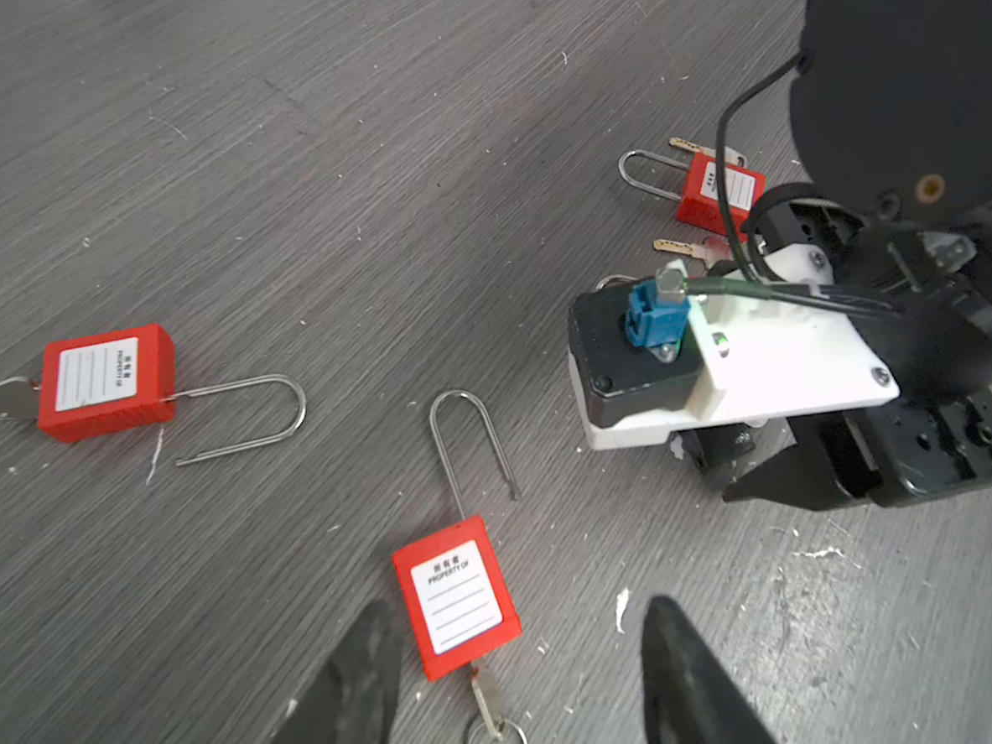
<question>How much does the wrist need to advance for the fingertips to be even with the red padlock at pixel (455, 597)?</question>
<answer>87mm</answer>
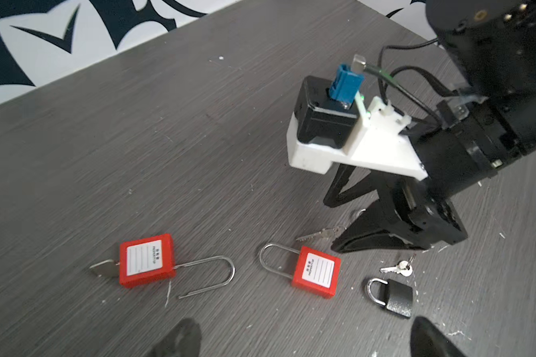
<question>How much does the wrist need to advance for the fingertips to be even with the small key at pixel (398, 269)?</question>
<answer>180mm</answer>
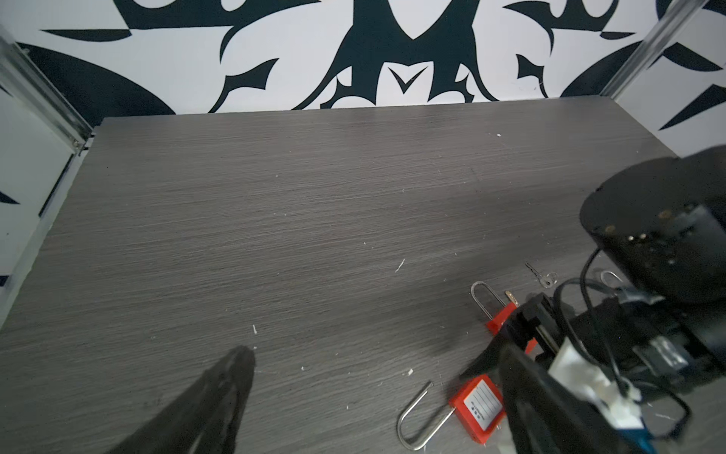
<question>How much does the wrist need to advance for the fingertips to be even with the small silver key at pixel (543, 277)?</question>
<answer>219mm</answer>
